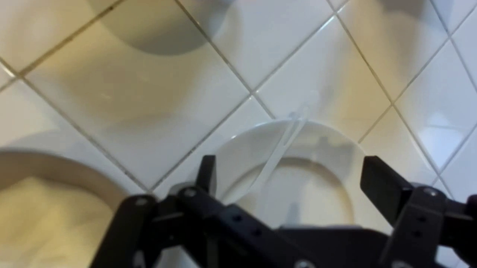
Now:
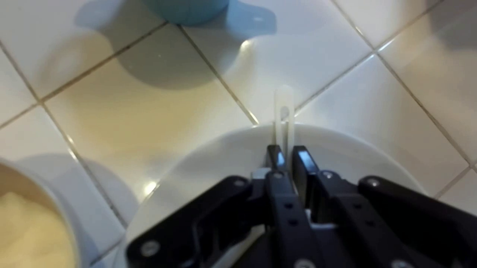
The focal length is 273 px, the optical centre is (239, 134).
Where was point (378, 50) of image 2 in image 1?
[337, 12]
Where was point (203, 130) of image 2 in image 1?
[200, 93]
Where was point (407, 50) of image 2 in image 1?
[357, 12]
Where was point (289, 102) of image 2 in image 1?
[272, 63]
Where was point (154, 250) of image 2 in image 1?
on the gripper
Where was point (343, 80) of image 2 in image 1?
[312, 41]
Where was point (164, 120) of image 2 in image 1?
[162, 86]
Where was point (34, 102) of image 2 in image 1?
[12, 76]
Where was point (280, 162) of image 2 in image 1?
moved
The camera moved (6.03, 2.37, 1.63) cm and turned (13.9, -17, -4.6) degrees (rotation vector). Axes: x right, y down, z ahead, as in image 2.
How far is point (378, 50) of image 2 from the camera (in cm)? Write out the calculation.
Same point in image 1: (337, 12)
Lens distortion: small
Corrected for the turn = (337, 12) rotated by (-13.9, 17, 4.6) degrees = (438, 84)
Disparity in x = 438 - 378 = 60 px
Pixels from centre = 438 - 239 = 199 px
Depth = (focal length * move right - pixels from centre * move ahead) / disparity = (273 * 6.03 - 199 * 1.63) / 60 = (1646.19 - 324.37) / 60 = 1321.82 / 60 = 22.0 cm
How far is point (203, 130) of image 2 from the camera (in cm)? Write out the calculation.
Same point in image 1: (200, 93)
Lens distortion: small
Corrected for the turn = (200, 93) rotated by (-13.9, 17, 4.6) degrees = (283, 160)
Disparity in x = 283 - 203 = 80 px
Pixels from centre = 283 - 239 = 44 px
Depth = (focal length * move right - pixels from centre * move ahead) / disparity = (273 * 6.03 - 44 * 1.63) / 80 = (1646.19 - 71.72) / 80 = 1574.47 / 80 = 19.7 cm
